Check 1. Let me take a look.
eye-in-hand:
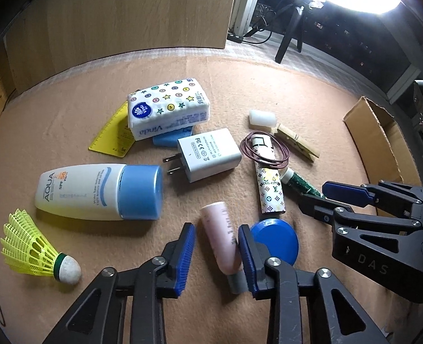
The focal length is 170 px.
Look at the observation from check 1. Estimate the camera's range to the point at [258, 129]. About 18.9 cm
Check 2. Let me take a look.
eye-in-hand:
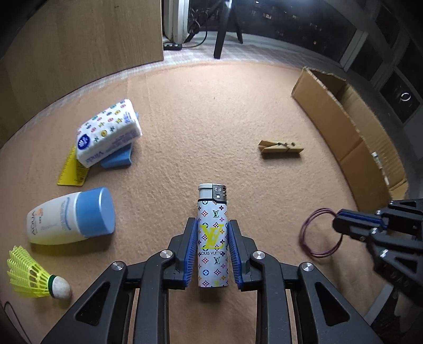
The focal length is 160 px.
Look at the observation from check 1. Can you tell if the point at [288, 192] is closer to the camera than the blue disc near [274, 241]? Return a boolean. False
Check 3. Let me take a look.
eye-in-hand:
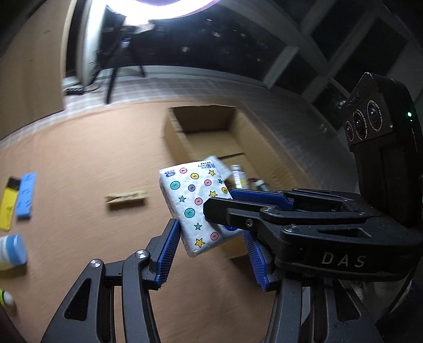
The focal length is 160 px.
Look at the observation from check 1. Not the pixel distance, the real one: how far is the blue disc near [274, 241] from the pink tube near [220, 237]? About 4.6 cm
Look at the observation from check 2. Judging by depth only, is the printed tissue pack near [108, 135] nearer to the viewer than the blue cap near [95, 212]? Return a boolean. False
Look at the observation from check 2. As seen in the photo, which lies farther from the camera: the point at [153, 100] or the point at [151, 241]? The point at [153, 100]
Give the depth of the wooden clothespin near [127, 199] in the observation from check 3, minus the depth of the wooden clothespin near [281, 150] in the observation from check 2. 2.8 cm
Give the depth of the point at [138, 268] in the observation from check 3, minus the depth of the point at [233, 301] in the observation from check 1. -4.7 cm
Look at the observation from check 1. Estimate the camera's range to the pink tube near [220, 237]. About 11.3 cm
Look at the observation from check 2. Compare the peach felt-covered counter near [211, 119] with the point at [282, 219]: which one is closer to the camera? The point at [282, 219]
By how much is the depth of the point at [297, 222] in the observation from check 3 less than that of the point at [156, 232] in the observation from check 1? 5.6 cm
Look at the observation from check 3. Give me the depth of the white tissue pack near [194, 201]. About 13.1 cm
